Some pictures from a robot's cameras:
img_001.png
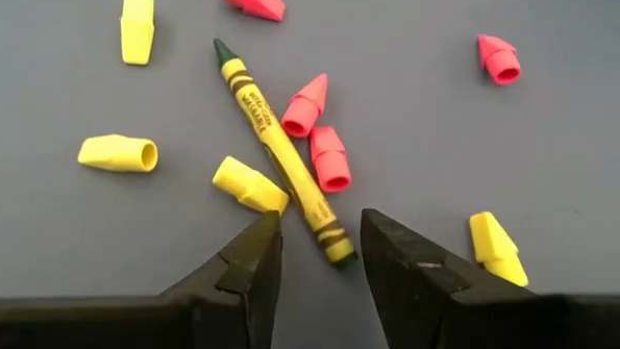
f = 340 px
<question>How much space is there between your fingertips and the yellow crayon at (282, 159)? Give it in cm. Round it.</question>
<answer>3</answer>
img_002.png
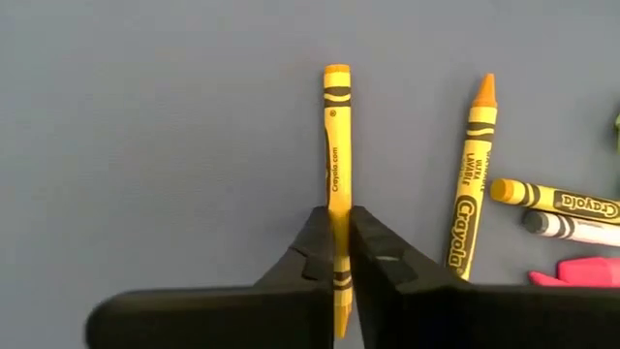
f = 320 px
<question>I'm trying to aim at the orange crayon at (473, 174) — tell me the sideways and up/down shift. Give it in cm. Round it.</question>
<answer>4 right / 2 up</answer>
